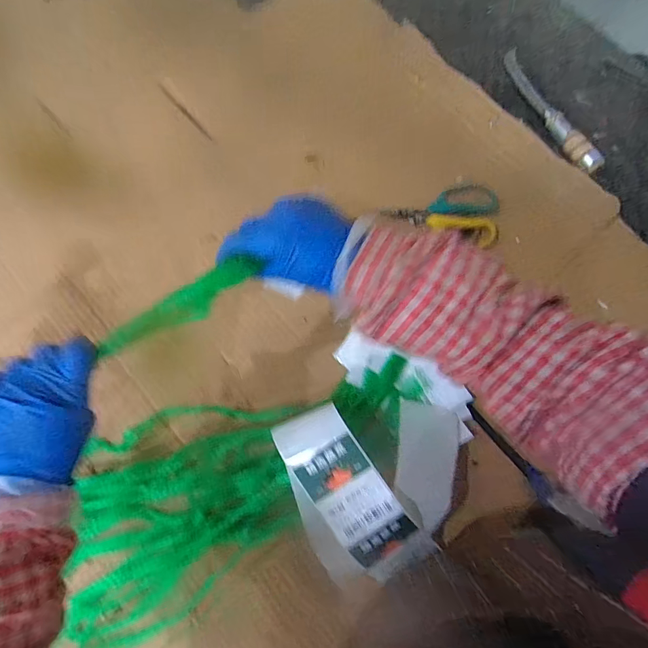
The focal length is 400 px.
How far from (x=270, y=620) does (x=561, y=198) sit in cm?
56.1

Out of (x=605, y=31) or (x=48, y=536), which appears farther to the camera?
(x=605, y=31)

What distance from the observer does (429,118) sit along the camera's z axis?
52.2 centimetres

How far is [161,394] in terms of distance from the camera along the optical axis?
0.437m

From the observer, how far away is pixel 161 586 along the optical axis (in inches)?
15.42

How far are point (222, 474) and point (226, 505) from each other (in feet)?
0.099

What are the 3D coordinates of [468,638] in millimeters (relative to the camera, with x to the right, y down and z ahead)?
(70, 153, 194)

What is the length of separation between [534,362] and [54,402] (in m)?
0.317

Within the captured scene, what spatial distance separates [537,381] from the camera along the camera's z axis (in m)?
0.274

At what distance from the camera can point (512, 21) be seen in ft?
1.832

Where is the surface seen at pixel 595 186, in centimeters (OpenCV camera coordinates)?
(30.9, -15.7, 45.9)

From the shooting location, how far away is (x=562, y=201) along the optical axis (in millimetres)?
476

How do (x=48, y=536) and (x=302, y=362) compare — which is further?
(x=302, y=362)

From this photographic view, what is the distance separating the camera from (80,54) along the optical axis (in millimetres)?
526

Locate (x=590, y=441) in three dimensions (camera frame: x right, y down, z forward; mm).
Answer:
(165, 73, 250)

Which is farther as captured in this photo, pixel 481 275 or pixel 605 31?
pixel 605 31

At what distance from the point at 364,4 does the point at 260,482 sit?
58.7 centimetres

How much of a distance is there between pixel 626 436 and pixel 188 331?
394mm

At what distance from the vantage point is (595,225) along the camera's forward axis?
47.4 centimetres

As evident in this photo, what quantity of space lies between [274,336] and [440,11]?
0.515 m

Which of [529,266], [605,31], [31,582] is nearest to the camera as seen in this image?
[31,582]

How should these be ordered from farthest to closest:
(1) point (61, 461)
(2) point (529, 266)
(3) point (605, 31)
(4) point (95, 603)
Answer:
(3) point (605, 31) > (2) point (529, 266) > (4) point (95, 603) > (1) point (61, 461)

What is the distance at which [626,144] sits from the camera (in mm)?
510
